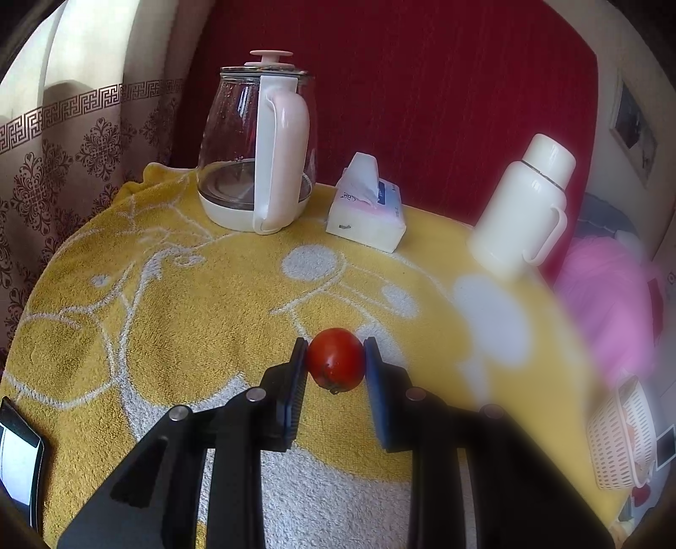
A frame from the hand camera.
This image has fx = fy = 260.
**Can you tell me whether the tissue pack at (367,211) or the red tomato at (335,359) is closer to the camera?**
the red tomato

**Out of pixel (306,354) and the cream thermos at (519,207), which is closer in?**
pixel (306,354)

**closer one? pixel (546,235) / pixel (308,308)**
pixel (308,308)

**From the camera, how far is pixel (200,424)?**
about 6.6cm

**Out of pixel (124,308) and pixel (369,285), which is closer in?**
pixel (124,308)

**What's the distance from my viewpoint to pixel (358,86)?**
about 65.2cm

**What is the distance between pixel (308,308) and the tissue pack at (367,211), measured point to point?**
about 14.1cm

